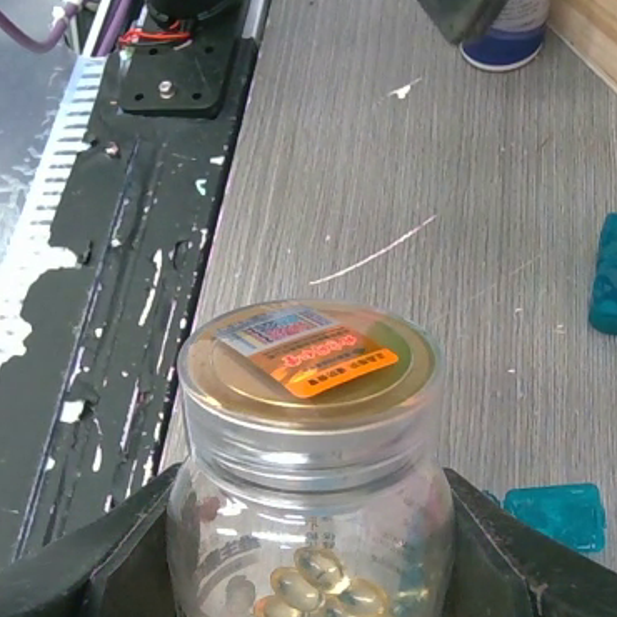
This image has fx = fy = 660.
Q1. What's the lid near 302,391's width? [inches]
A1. 1.4 in

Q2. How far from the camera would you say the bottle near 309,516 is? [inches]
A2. 3.7 in

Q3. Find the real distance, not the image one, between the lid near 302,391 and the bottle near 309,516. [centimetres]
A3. 1.8 cm

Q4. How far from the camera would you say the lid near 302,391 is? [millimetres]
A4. 89 mm

